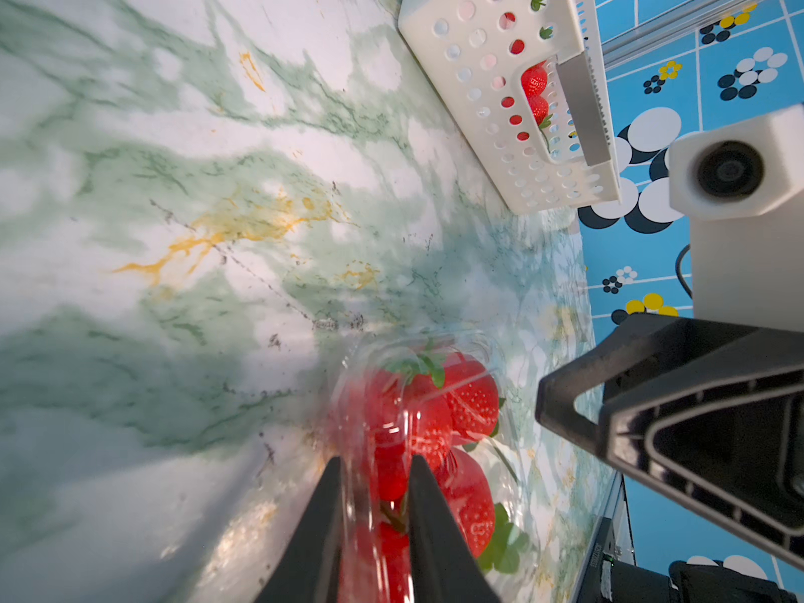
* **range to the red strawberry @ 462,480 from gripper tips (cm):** 5.0
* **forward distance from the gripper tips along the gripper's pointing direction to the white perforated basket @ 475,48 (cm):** 16.6
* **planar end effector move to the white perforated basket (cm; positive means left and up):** [-6.0, 11.3]
